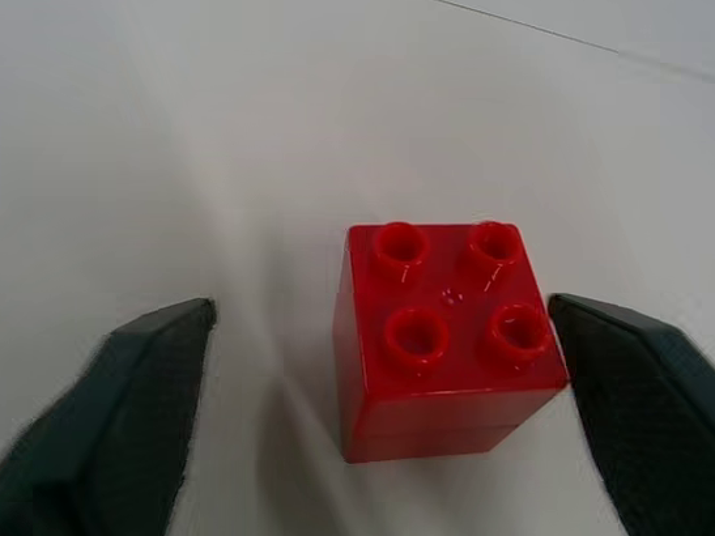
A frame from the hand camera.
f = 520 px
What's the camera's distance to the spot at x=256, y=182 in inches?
~5.6 in.
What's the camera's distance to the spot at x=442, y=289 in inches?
~3.4 in.
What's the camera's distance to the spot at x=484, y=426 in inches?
~3.7 in.
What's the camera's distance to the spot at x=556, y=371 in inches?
~3.3 in.
